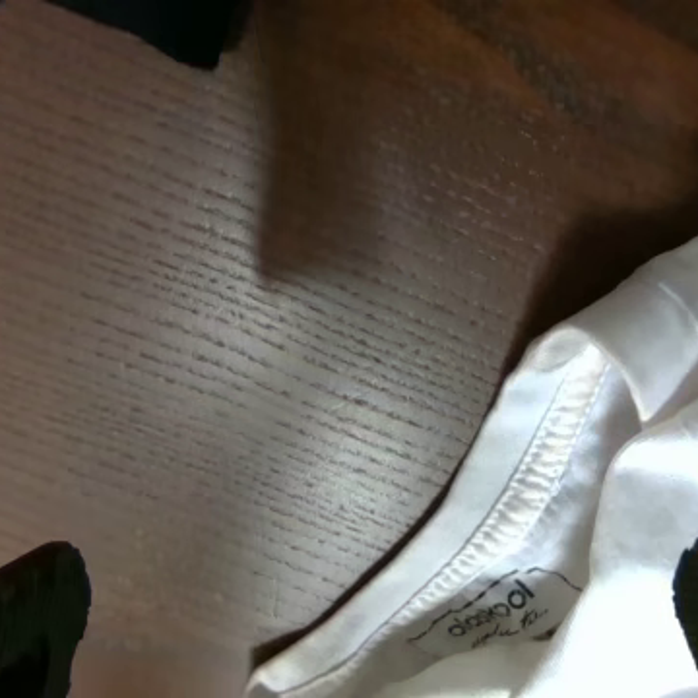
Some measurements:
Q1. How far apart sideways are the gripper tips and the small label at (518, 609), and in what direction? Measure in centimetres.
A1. right 3.8 centimetres

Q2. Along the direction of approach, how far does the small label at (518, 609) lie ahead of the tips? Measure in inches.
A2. about 2.1 inches

